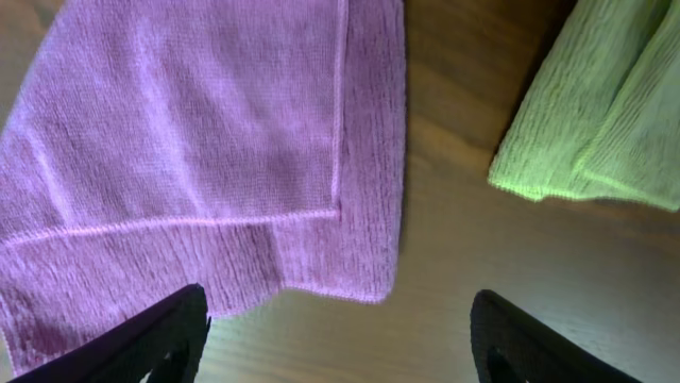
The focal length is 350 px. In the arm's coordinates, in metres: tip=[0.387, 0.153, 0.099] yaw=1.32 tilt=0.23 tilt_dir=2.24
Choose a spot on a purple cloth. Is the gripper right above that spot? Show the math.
Purple cloth: at (202, 142)
Going straight down, the gripper lands at: (311, 205)
Gap right in the picture ≈ -0.058 m
Gap up in the picture ≈ 0.036 m
Picture right, in the arm's axes = (cos(yaw), sin(yaw)) = (cos(1.32), sin(1.32)) = (0.248, 0.969)
Picture up, in the arm's axes = (-sin(yaw), cos(yaw)) = (-0.969, 0.248)
Move = gap right × picture right + gap up × picture up = -0.058 × (0.248, 0.969) + 0.036 × (-0.969, 0.248) = (-0.049, -0.047) m
New position = tip + move = (0.387, 0.153) + (-0.049, -0.047) = (0.338, 0.106) m
Distance to move = √((-0.049)² + (-0.047)²) = 0.068 m
Lined up (within 0.02 m)? 0.068 ≥ 0.02, so no
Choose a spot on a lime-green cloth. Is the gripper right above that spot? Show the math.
Lime-green cloth: at (591, 144)
Going straight down, the gripper lands at: (311, 205)
Gap right in the picture ≈ 0.142 m
Gap up in the picture ≈ 0.037 m
Picture right, in the arm's axes = (cos(yaw), sin(yaw)) = (cos(1.32), sin(1.32)) = (0.248, 0.969)
Picture up, in the arm's axes = (-sin(yaw), cos(yaw)) = (-0.969, 0.248)
Move = gap right × picture right + gap up × picture up = 0.142 × (0.248, 0.969) + 0.037 × (-0.969, 0.248) = (-0.001, 0.147) m
New position = tip + move = (0.387, 0.153) + (-0.001, 0.147) = (0.386, 0.300) m
Distance to move = √((-0.001)² + 0.147²) = 0.147 m
Lined up (within 0.02 m)? 0.147 ≥ 0.02, so no
